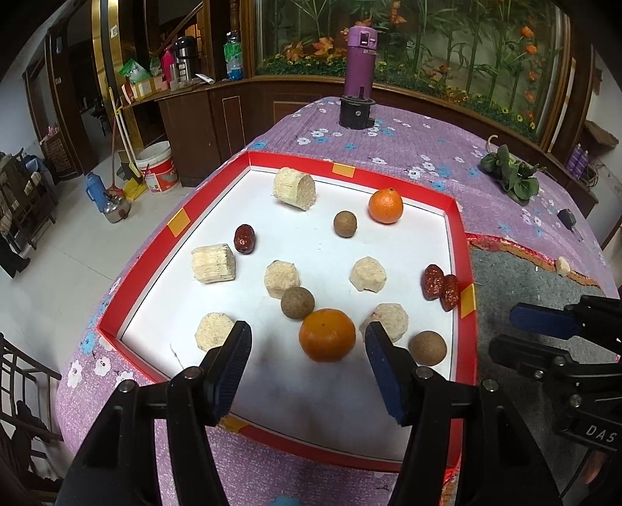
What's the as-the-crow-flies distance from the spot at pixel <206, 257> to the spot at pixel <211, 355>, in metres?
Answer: 0.10 metres
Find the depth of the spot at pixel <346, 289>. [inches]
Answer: 7 inches
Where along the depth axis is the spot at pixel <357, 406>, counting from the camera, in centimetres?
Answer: 13 centimetres
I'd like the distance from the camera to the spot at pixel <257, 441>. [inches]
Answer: 4 inches
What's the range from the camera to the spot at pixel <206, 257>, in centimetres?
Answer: 17 centimetres
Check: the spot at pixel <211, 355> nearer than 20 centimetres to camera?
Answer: yes
